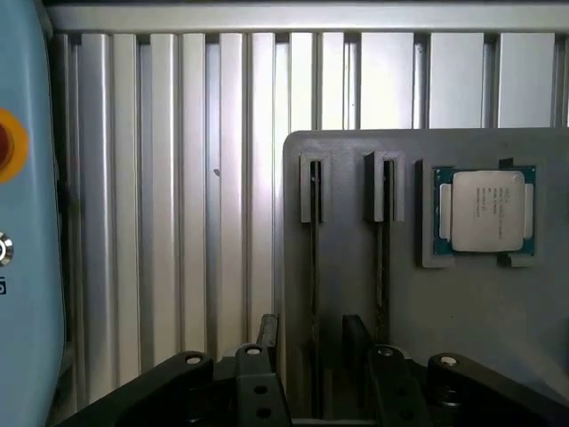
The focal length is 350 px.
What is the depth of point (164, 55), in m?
0.202
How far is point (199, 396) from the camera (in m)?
0.093
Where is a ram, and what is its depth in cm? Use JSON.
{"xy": [313, 258], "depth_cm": 19.6}
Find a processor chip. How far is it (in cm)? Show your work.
Pixel: (485, 210)
Edges: (488, 170), (488, 252)
Span in pixels = 252 - 170 = 82 px
Real span ~ 4.3 cm
Depth = focal length * real span / span in pixels = 350 * 4.3 / 82 = 18.4 cm
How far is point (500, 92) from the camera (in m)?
0.198
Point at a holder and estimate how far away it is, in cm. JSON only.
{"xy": [480, 320], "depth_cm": 19.7}
